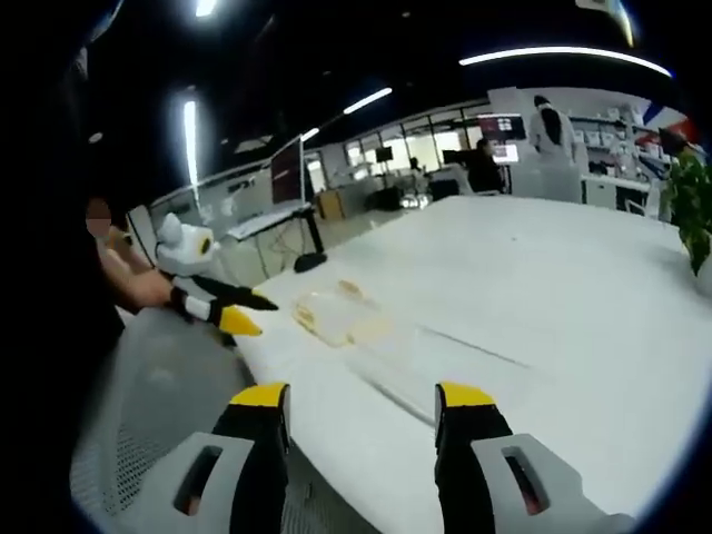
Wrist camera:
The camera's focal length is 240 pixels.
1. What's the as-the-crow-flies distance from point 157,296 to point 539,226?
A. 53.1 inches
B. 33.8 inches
B
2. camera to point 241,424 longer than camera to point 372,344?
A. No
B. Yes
A
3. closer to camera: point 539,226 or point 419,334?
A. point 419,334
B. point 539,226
A
